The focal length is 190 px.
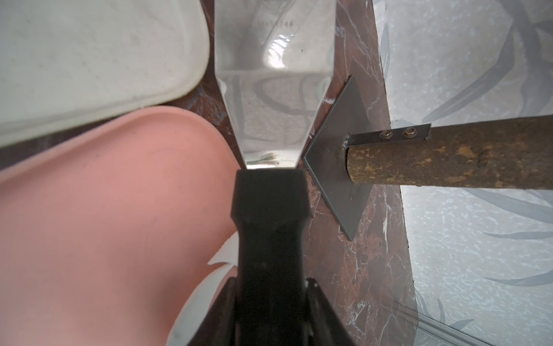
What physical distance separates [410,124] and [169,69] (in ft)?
1.357

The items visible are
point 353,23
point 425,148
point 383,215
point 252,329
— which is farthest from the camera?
point 383,215

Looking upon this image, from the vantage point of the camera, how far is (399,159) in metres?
0.189

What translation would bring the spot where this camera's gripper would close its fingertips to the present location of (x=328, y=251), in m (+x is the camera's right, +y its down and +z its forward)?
(0.066, 0.031, 0.127)

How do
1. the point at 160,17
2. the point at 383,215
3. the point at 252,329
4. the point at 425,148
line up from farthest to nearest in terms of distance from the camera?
the point at 383,215, the point at 425,148, the point at 160,17, the point at 252,329

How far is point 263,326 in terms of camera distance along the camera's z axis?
0.223 feet

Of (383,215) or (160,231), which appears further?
(383,215)

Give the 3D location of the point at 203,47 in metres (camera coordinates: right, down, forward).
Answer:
(-0.036, -0.064, 0.105)

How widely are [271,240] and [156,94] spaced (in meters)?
0.085

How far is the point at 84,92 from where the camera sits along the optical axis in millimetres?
81

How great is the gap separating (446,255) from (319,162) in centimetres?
48.6

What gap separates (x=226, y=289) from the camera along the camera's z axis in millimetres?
83

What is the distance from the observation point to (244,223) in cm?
7.6

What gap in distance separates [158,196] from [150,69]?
0.194ft

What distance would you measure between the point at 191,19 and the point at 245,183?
3.47 inches

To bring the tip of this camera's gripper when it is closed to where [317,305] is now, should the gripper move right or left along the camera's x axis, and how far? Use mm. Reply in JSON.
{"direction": "right", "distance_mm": 17}

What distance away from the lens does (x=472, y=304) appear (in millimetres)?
479

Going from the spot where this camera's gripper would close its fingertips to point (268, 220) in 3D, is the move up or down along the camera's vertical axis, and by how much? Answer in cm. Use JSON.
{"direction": "up", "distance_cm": 3.4}

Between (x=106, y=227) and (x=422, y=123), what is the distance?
0.453 metres

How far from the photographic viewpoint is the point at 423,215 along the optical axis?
1.453ft

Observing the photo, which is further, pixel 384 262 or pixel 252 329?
pixel 384 262

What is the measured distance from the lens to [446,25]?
0.276 metres

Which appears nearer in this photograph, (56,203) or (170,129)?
(56,203)

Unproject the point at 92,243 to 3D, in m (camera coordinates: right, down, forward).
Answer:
(-0.078, 0.028, 0.085)

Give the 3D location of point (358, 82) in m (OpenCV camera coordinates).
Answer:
(0.118, -0.114, 0.259)

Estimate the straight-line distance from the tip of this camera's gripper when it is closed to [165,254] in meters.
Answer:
0.059

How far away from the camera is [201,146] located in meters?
0.114
